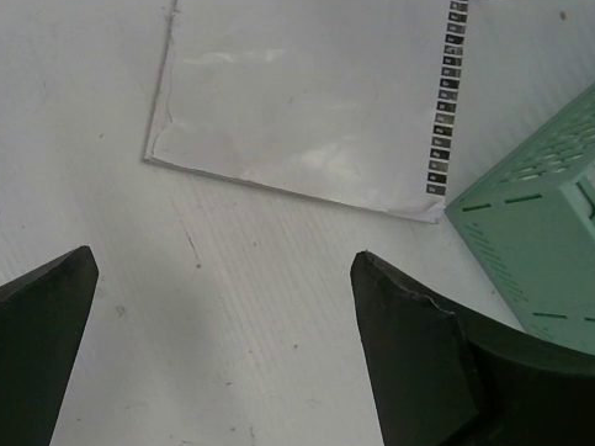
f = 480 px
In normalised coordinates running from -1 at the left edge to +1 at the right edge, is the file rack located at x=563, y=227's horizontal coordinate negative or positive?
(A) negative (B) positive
B
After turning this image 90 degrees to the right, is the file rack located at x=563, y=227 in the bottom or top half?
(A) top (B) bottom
B
